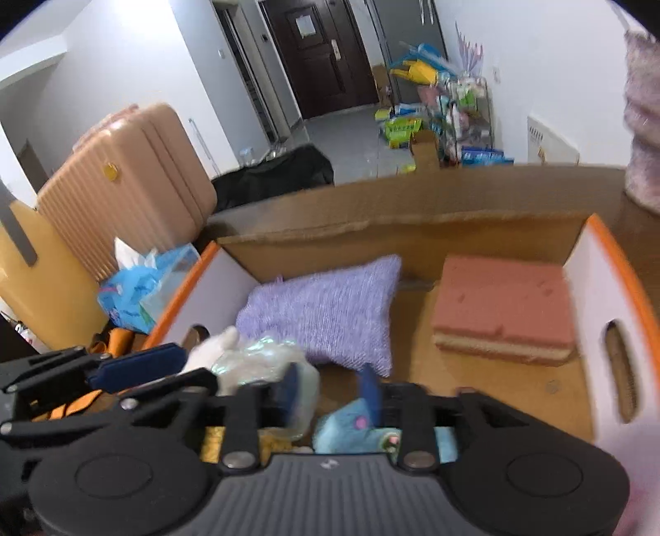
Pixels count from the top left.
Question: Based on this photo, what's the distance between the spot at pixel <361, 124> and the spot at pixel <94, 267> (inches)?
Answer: Roughly 136.6 inches.

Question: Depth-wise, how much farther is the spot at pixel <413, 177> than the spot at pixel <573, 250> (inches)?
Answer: Roughly 8.3 inches.

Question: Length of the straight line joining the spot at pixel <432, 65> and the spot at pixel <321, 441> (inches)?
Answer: Roughly 94.9 inches.

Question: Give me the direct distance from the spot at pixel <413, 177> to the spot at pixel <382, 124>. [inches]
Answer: Roughly 94.4 inches.

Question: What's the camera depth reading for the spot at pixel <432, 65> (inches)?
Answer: Roughly 64.7 inches.

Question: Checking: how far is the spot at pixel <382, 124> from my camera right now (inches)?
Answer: Roughly 92.4 inches.

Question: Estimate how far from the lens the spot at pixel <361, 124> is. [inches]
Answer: Roughly 124.3 inches.

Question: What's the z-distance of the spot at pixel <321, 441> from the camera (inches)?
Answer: Roughly 6.2 inches.

